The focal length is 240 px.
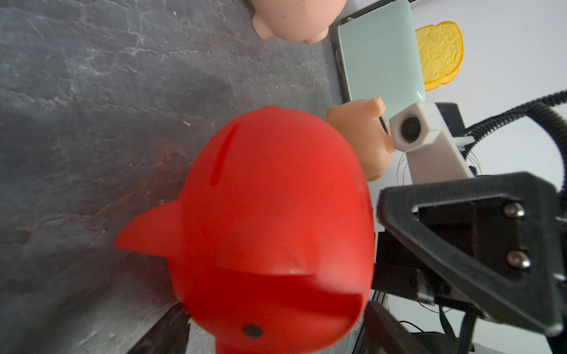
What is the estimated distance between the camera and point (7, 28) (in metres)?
0.08

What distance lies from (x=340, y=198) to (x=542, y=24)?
82.7 centimetres

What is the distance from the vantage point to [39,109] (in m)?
0.09

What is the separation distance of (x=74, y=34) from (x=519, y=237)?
221 mm

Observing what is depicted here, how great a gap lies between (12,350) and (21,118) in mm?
75

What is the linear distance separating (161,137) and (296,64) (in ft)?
0.86

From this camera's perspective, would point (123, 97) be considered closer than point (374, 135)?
Yes

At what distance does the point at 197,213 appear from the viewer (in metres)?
0.08

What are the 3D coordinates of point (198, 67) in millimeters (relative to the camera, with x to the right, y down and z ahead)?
(-62, -75, 168)

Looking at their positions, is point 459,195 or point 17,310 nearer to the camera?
point 17,310

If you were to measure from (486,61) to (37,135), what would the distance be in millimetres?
843

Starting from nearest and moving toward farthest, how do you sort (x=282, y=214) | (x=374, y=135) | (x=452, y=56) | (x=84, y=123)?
(x=282, y=214)
(x=84, y=123)
(x=374, y=135)
(x=452, y=56)

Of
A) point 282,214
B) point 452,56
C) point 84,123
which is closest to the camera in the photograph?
point 282,214

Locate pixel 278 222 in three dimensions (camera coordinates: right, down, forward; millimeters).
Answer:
(-2, 13, 74)

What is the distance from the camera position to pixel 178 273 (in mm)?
80

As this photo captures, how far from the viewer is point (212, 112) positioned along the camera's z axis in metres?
0.17

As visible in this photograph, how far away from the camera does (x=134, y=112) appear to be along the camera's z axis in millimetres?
122

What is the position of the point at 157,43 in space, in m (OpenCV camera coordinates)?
(-0.078, -0.077, 0.140)

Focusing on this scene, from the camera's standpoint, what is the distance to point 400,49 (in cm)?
48.8

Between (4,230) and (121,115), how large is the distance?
6.2 cm

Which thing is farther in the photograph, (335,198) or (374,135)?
(374,135)

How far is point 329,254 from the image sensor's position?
0.08m

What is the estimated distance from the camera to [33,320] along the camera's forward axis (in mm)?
82
